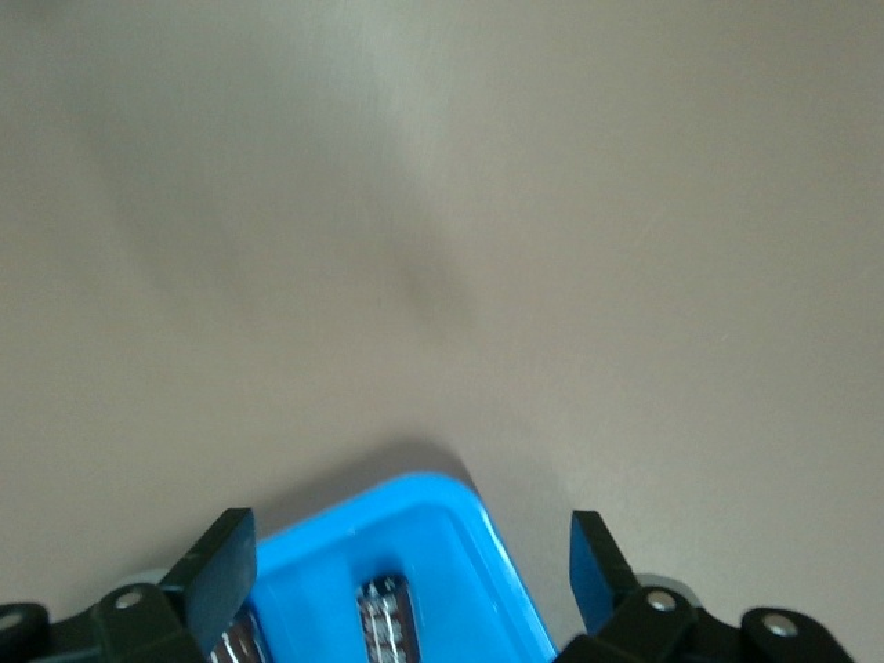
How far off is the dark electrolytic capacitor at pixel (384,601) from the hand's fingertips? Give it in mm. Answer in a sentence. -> The separation between the fingertips and the dark electrolytic capacitor at pixel (384,601) measures 133 millimeters.
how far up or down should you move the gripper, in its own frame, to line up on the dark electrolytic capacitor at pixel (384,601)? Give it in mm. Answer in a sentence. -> The gripper's vertical error to the dark electrolytic capacitor at pixel (384,601), expressed in its own frame, is 83 millimeters down.
